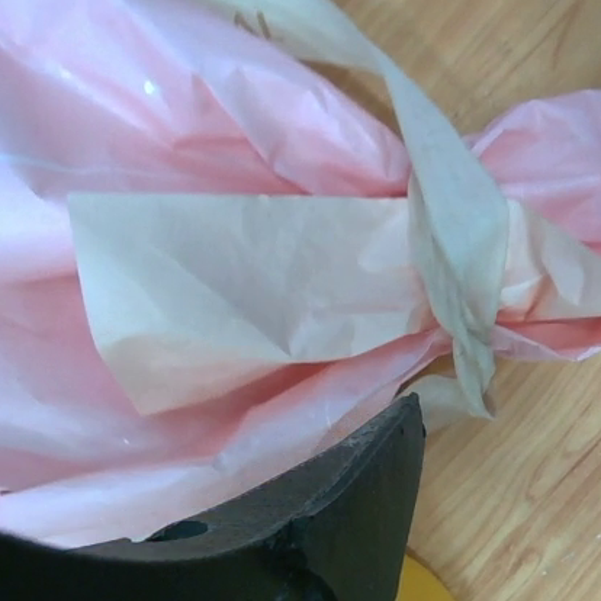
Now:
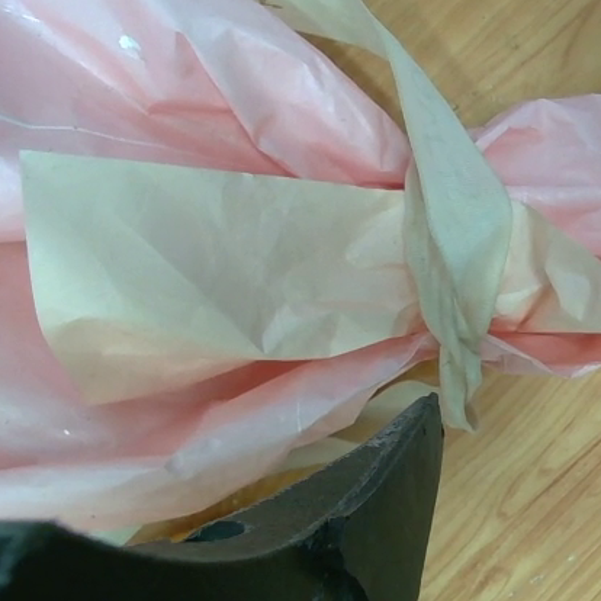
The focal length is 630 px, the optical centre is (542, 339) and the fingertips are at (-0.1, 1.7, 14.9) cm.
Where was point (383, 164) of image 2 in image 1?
[389, 175]
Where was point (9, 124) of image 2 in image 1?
[56, 170]
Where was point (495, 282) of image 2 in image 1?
[498, 276]
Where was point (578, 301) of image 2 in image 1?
[574, 288]
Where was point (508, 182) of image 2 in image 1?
[506, 180]
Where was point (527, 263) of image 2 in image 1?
[526, 256]
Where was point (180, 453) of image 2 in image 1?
[224, 452]
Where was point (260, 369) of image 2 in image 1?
[291, 372]
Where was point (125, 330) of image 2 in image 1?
[168, 345]
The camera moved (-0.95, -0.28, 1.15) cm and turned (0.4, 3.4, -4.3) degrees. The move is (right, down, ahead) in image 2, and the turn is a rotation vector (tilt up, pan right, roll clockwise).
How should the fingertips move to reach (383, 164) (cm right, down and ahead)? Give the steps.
In image 1: (389, 175)
Lens distortion: small
Without the rotation = (389, 175) rotated by (-0.4, -3.4, 4.3) degrees = (362, 165)
Parallax in x = 362 - 383 = -21 px
Pixels from centre = 362 - 542 = -180 px
Depth = (focal length × move right - pixels from centre × move ahead) / parallax = (630 × (-0.95) - (-180) × 1.15) / (-21) = (-598.5 - (-207)) / (-21) = -391.5 / (-21) = 18.6 cm
Right of the camera = (x - centre x) × depth / focal length = (383 - 542) × 18.6 / 630 = -4.7 cm
Down from the camera = (y - centre y) × depth / focal length = (164 - 339) × 18.6 / 630 = -5.2 cm
Offset = (right, down, depth) - fingertips = (-4.7, -5.2, 18.6) - (-0.1, 1.7, 14.9) = (-4.6, -6.9, 3.7) cm
Between the fingers? no
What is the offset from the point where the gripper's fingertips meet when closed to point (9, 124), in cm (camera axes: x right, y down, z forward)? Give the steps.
In image 1: (56, 170)
Lens distortion: small
Without the rotation = (56, 170) rotated by (-0.4, -3.4, 4.3) degrees = (9, 127)
Parallax in y = 127 - 124 = 3 px, too small to triangulate
Depth ≈ 14.2 cm
Right of the camera ≈ -12.2 cm
Down from the camera ≈ -4.9 cm
Offset = (right, down, depth) - fingertips = (-12.2, -4.9, 14.2) - (-0.1, 1.7, 14.9) = (-12.1, -6.6, -0.7) cm
Between the fingers? no
